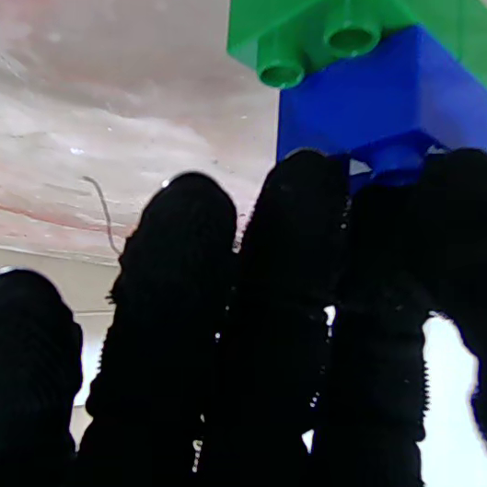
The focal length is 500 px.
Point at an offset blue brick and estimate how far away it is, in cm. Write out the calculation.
Position in the image: (393, 105)
Edge pixels: (277, 153), (476, 79)
Size in pixels = √((476 - 277)² + (153 - 79)²) = 212 px
Actual size ≈ 4.2 cm
Distance = focal length × actual size / size in pixels = 500 × 4.2 / 212 = 9.9 cm
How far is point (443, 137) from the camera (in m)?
0.093
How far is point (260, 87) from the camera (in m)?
0.146
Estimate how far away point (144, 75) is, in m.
0.145
